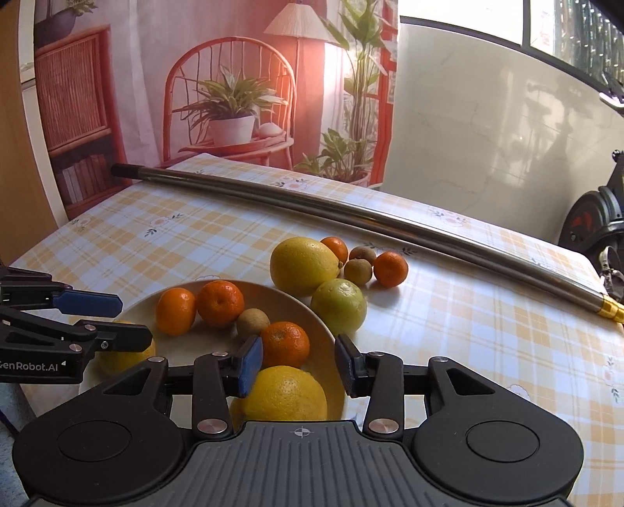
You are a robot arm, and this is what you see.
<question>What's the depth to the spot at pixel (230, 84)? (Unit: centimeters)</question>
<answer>About 67 cm</answer>
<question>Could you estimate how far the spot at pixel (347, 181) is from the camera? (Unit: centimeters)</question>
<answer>About 112 cm</answer>
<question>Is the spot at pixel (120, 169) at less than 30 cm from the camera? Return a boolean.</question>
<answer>False</answer>
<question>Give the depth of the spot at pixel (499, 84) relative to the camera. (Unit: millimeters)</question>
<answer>About 846 mm</answer>
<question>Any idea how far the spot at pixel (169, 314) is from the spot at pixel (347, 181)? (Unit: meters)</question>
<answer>About 1.03 m</answer>
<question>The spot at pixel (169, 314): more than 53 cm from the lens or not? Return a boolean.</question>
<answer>False</answer>
